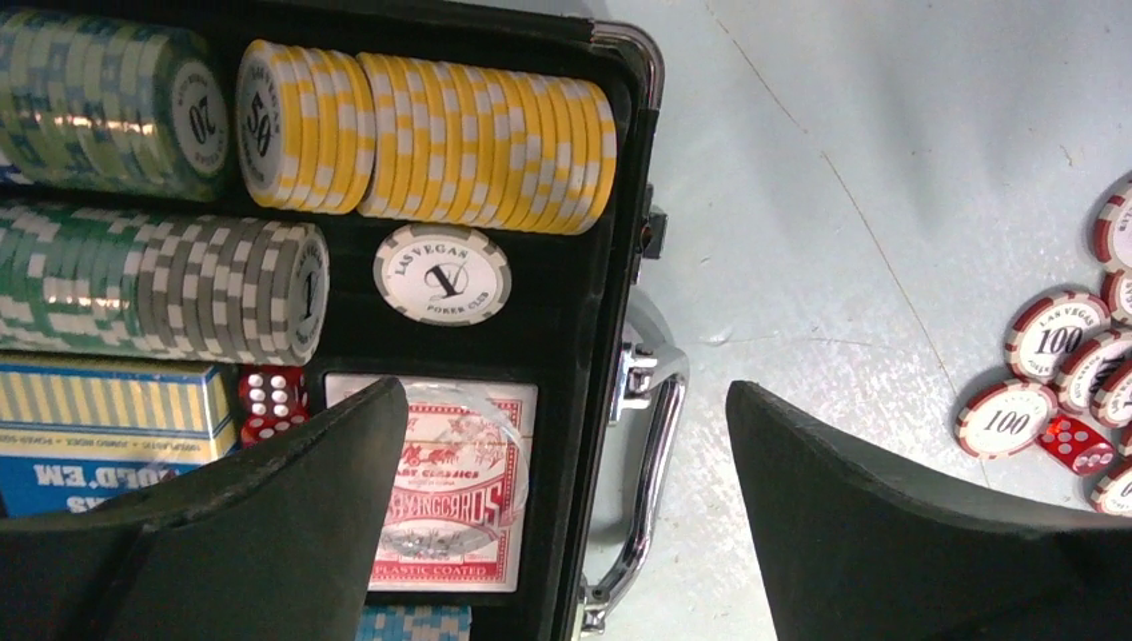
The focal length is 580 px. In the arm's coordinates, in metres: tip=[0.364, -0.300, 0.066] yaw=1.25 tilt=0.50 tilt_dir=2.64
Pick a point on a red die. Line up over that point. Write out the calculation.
Red die: pixel (1071, 440)
Spot straight below the gripper: (551, 341)
Gap right in the image ≈ 0.215 m
Gap up in the image ≈ -0.061 m
Image right, in the arm's axes = (cos(yaw), sin(yaw)) = (cos(1.25), sin(1.25)) = (0.315, 0.949)
Image up, in the arm's axes = (-sin(yaw), cos(yaw)) = (-0.949, 0.315)
Move = gap right × image right + gap up × image up = 0.215 × (0.315, 0.949) + (-0.061) × (-0.949, 0.315) = (0.126, 0.185) m
Target = tip + move = (0.364, -0.300) + (0.126, 0.185) = (0.490, -0.115) m
Length of the move = √(0.126² + 0.185²) = 0.224 m
Already lined up (within 0.02 m)? 0.224 ≥ 0.02, so no
